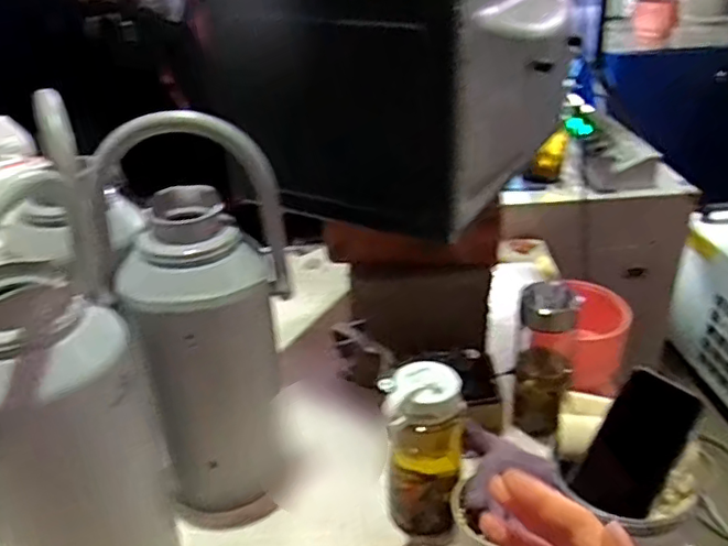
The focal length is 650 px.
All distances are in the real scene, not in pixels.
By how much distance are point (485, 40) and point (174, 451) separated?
0.560 metres

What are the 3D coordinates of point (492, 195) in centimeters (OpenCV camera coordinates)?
(15.6, -9.4, 78.5)

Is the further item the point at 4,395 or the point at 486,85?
the point at 486,85

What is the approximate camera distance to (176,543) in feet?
2.356

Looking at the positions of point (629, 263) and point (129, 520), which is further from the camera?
point (629, 263)

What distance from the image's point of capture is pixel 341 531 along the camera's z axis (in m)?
0.744

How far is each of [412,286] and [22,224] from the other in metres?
0.465

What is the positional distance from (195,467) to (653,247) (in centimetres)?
115.3

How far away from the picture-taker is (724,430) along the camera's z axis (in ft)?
5.598

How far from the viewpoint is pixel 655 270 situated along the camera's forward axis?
4.996ft

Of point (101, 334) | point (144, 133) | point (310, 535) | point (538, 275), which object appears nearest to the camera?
point (101, 334)

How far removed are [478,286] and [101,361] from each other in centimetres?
49.3

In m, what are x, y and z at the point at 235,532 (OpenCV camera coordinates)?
(-0.148, 0.299, 0.755)

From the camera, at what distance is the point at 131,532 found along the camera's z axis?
2.147ft

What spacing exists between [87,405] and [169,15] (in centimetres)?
118.3

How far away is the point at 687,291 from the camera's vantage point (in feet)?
6.203

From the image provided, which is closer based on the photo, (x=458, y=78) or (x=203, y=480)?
(x=458, y=78)

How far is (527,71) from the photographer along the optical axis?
0.738 metres

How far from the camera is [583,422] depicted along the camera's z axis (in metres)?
0.749

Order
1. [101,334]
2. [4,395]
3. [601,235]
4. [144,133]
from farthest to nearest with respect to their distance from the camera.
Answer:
[601,235] > [144,133] > [101,334] > [4,395]

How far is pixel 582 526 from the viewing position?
1.134ft

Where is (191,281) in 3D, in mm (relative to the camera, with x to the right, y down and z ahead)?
(-177, 8, 674)

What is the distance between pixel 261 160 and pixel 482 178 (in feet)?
0.840
